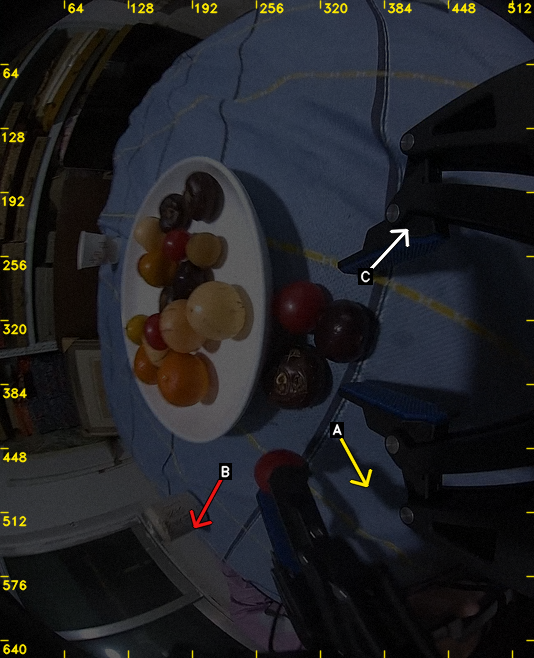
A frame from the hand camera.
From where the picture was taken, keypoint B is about 271 millimeters away.
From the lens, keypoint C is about 72 millimeters away.
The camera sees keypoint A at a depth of 137 millimeters.
